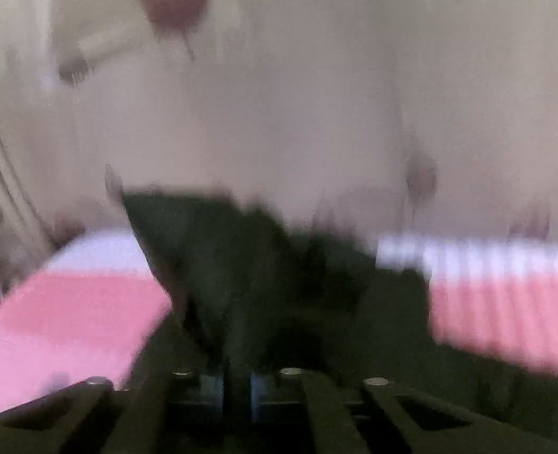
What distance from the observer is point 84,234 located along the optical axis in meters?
0.72

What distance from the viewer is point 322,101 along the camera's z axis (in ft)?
1.30

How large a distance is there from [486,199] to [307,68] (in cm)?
22.7

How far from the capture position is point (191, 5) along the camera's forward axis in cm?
34.7

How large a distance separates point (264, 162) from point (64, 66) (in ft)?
1.21

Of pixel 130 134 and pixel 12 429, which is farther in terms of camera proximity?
pixel 130 134

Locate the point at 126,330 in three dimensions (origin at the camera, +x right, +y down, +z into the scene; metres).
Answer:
(-0.176, 0.120, 0.422)

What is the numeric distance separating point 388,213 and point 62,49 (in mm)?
534

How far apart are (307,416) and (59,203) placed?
0.74 meters

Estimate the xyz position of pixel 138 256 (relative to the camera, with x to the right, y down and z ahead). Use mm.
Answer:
(-217, 44, 579)

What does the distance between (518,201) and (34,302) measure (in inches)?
26.48

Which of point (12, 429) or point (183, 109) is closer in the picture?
point (12, 429)

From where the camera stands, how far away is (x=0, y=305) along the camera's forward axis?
1.779ft

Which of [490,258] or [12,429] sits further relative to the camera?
[490,258]

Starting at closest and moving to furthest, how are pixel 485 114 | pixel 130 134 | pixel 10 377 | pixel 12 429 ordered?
pixel 12 429
pixel 485 114
pixel 10 377
pixel 130 134

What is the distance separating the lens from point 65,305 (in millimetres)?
496

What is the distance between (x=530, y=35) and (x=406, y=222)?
253 millimetres

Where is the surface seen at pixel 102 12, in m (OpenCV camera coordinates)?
(-0.237, -0.309, 0.452)

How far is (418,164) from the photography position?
0.38 meters

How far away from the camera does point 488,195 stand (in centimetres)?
36.1

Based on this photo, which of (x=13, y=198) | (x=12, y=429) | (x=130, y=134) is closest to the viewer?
(x=12, y=429)

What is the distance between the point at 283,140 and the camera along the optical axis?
437 mm

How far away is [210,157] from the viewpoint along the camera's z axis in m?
0.47
